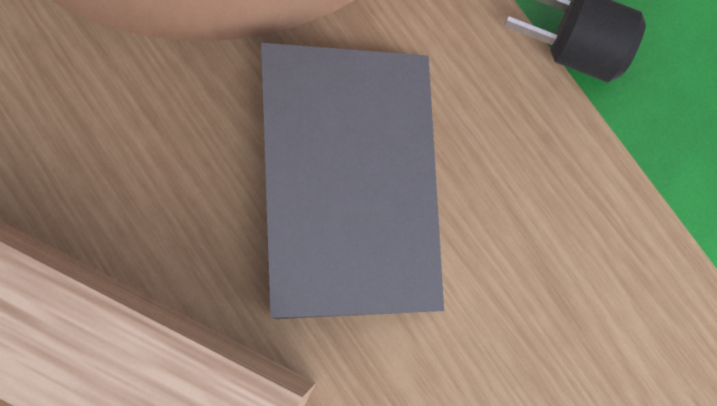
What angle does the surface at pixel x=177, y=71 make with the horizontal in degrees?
0

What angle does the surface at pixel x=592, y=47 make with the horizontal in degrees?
44

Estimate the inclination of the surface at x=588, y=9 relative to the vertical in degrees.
82

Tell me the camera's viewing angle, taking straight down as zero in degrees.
8

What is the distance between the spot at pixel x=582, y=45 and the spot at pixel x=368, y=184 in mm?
83

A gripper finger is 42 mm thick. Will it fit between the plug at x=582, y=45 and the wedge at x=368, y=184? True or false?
False.

